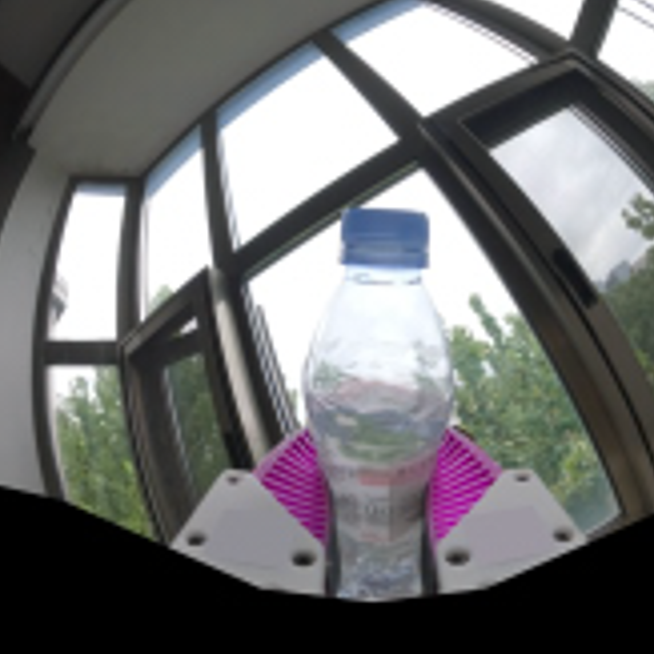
- In this image, which is closer: pixel 130,70 or pixel 631,266? Answer in a sentence.
- Pixel 631,266 sits closer.
- Can you see whether pixel 563,26 or pixel 110,331 is farther from the camera? Answer in a sentence.
- It's pixel 110,331.
- Let me know the depth of pixel 595,126. Answer in cm. Tell me briefly.
- Roughly 60.3 cm.
- What depth does the camera see pixel 579,42 at, in cm? Answer in a sentence.
- The camera is 56.8 cm from pixel 579,42.
- Checking: how far is pixel 515,146 from my camera right now, in cm? Answer in a sentence.
- I'd estimate 71.0 cm.
- How far is pixel 631,266 away from pixel 595,126, in cm? Tell me briefly.
- roughly 41.9 cm
- Checking: how far is pixel 130,70 from pixel 579,42, in cm? Answer in a sentence.
- The distance is about 191.5 cm.
